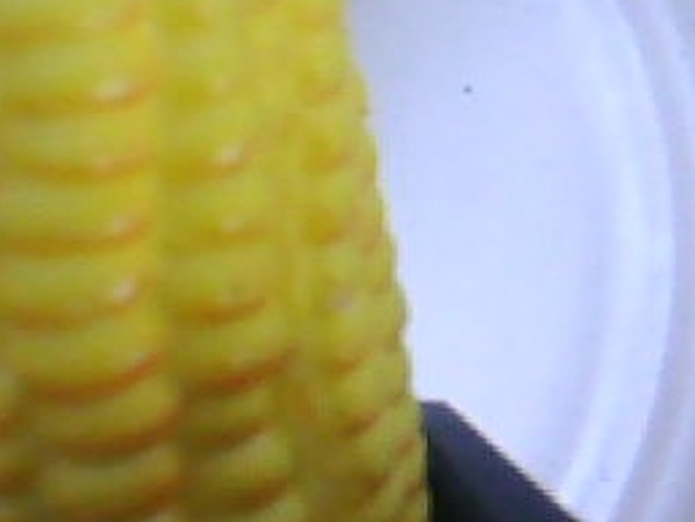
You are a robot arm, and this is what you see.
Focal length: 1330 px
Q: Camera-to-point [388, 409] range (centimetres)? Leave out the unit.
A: 9.3
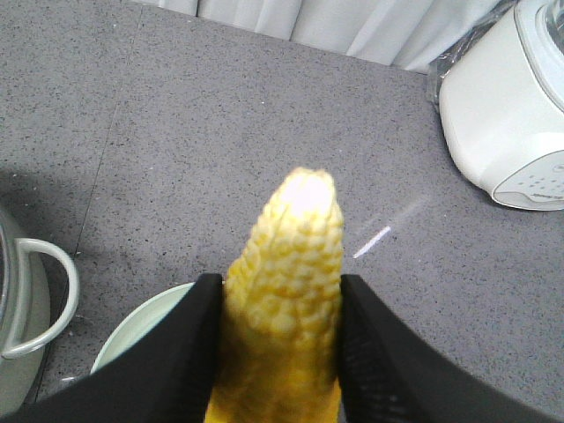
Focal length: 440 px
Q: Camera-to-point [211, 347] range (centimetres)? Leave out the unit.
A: 10.1
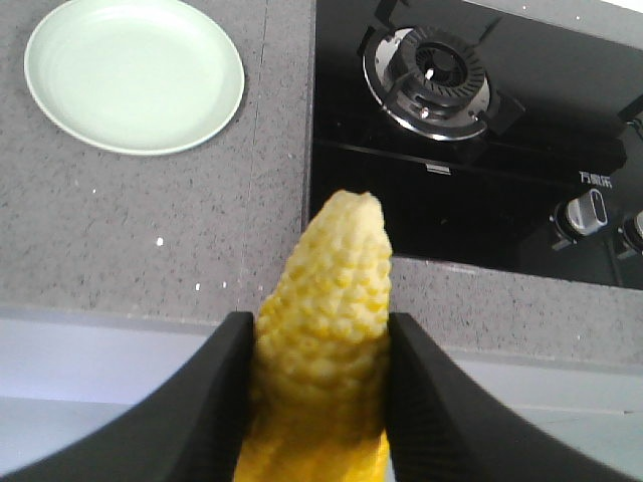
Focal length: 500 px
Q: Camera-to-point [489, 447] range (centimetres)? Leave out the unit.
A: 6.7
